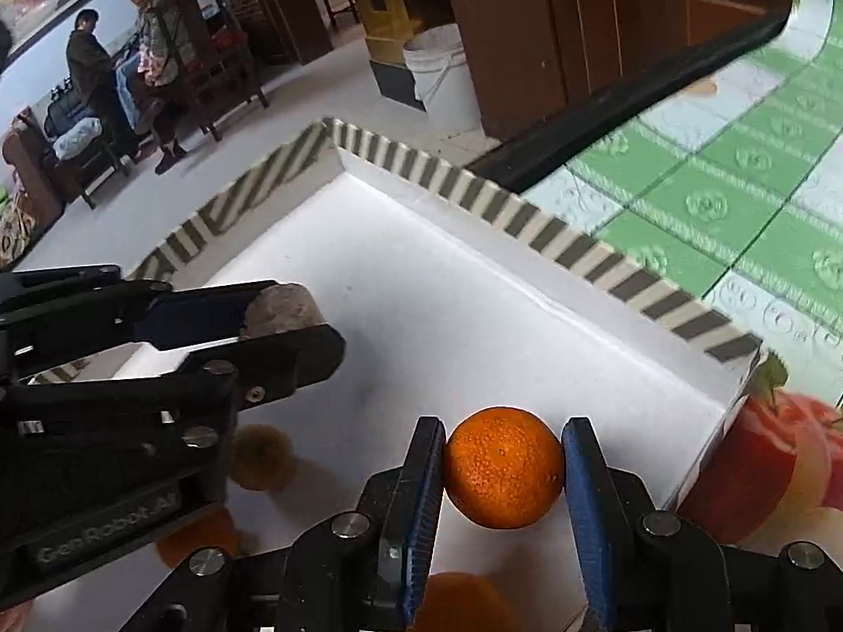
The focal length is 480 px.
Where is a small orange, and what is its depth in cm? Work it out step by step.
Position in the image: (501, 459)
Opposite edges: (504, 407), (504, 529)
Apparent span = 529 - 407 = 122 px
Physical span ≈ 3.0 cm
Distance from the camera = focal length * physical span / apparent span = 480 * 3.0 / 122 = 11.8 cm
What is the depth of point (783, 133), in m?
0.237
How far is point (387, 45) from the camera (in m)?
1.789
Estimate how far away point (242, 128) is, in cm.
246.5
